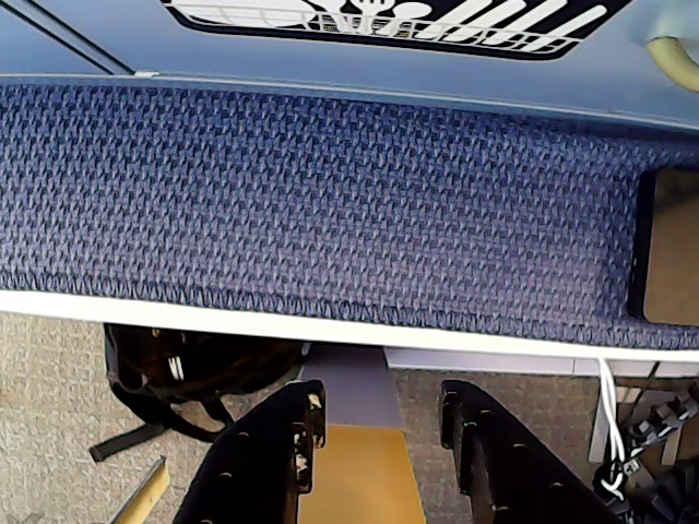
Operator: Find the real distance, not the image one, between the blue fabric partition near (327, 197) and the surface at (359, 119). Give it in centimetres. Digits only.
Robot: 3.2
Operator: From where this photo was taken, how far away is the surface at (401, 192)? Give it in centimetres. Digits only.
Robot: 27.7
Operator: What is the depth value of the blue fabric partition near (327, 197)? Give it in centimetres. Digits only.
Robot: 27.7
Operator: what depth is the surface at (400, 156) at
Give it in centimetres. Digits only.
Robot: 27.6
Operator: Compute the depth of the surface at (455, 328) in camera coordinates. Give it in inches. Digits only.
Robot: 11.2
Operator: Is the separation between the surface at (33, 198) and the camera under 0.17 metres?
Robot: No
